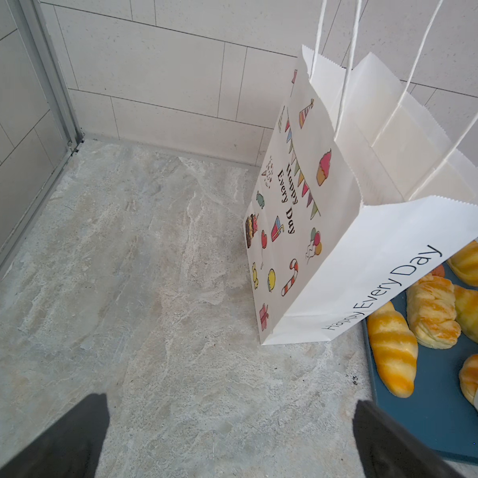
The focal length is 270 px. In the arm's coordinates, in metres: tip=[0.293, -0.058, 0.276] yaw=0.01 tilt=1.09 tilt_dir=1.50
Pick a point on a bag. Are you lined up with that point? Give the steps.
Bag: pixel (360, 200)
Spot straight below the gripper: (194, 442)
Gap right in the picture ≈ 0.081 m
Gap up in the picture ≈ 0.107 m
Picture right, in the arm's axes = (cos(yaw), sin(yaw)) = (cos(0.01), sin(0.01)) = (1.000, 0.010)
Picture up, in the arm's axes = (-sin(yaw), cos(yaw)) = (-0.010, 1.000)
Move = gap right * picture right + gap up * picture up = 0.081 * (1.000, 0.010) + 0.107 * (-0.010, 1.000) = (0.080, 0.108) m
Goal = tip + move = (0.293, -0.058) + (0.080, 0.108) = (0.373, 0.050) m
Length of the move = sqrt(0.080^2 + 0.108^2) = 0.134 m
Lined up (within 0.02 m)? 0.134 >= 0.02, so no
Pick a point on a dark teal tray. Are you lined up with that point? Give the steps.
Dark teal tray: pixel (437, 414)
Spot straight below the gripper: (194, 442)
Gap right in the picture ≈ 0.330 m
Gap up in the picture ≈ 0.030 m
Picture right, in the arm's axes = (cos(yaw), sin(yaw)) = (cos(0.01), sin(0.01)) = (1.000, 0.010)
Picture up, in the arm's axes = (-sin(yaw), cos(yaw)) = (-0.010, 1.000)
Move = gap right * picture right + gap up * picture up = 0.330 * (1.000, 0.010) + 0.030 * (-0.010, 1.000) = (0.330, 0.033) m
Goal = tip + move = (0.293, -0.058) + (0.330, 0.033) = (0.623, -0.025) m
Length of the move = sqrt(0.330^2 + 0.033^2) = 0.332 m
Lined up (within 0.02 m)? 0.332 >= 0.02, so no
